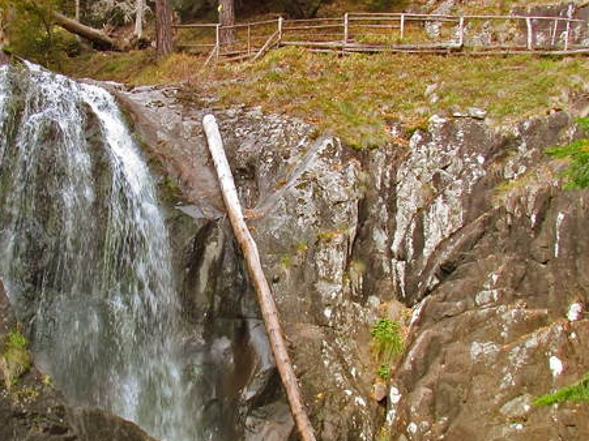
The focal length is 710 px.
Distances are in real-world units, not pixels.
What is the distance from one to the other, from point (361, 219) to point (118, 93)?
6297 mm

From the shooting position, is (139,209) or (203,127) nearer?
(139,209)

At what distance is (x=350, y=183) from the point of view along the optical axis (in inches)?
550

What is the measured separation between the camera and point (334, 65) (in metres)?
17.4

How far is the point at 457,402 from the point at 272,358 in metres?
3.07

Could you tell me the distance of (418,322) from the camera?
12547 millimetres

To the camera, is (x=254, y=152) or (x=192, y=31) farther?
(x=192, y=31)

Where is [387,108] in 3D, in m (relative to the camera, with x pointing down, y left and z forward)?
(-2.37, -1.94, 15.48)

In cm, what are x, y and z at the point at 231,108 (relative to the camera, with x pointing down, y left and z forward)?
(-247, 143, 1586)

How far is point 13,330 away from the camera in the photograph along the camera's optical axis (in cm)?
875

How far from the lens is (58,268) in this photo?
11634mm

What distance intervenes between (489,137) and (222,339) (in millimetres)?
6504

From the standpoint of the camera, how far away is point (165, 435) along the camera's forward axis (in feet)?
36.1

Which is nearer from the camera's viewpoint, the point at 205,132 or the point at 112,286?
the point at 112,286

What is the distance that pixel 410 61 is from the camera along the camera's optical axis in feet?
57.0

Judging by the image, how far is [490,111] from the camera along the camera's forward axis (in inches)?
577

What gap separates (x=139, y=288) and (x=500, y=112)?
7934mm

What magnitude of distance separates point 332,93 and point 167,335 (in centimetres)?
712

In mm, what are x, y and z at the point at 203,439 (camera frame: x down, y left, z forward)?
(3550, 1493, 11184)

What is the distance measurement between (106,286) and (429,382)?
18.5 ft

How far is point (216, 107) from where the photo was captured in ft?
52.4

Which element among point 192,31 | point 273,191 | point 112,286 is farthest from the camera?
point 192,31

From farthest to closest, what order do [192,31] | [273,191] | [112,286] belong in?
[192,31] → [273,191] → [112,286]
